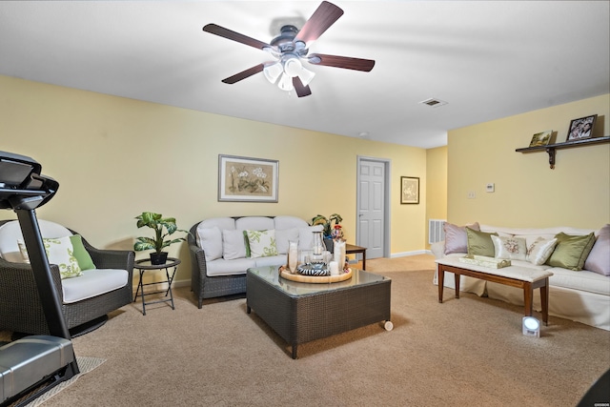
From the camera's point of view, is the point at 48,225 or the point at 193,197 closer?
the point at 48,225

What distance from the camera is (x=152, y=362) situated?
6.83ft

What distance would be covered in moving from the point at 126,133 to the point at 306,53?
258cm

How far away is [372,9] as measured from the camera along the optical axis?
6.35ft

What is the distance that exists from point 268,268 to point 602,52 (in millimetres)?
3438

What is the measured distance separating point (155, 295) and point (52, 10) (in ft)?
9.50

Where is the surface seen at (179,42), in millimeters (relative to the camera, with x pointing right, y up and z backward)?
(-987, 1269, -2342)

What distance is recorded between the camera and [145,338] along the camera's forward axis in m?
2.44

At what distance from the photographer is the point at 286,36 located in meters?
2.07

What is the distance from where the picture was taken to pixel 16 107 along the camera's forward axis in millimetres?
3002

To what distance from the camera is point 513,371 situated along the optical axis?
2006mm

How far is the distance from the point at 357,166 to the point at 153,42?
156 inches

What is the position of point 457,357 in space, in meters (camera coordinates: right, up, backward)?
(1.12, -1.13, -2.17)

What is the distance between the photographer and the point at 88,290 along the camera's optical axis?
245 centimetres

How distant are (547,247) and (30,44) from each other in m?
5.24

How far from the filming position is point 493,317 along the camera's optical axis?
9.70ft

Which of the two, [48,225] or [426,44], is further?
[48,225]

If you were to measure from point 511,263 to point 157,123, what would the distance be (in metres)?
4.49

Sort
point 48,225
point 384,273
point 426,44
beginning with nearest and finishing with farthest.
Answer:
point 426,44, point 48,225, point 384,273

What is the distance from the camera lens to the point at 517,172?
4.13m

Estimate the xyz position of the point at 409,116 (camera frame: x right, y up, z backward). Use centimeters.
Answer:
(148, 123, -422)

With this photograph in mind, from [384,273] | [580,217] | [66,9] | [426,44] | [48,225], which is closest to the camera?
[66,9]
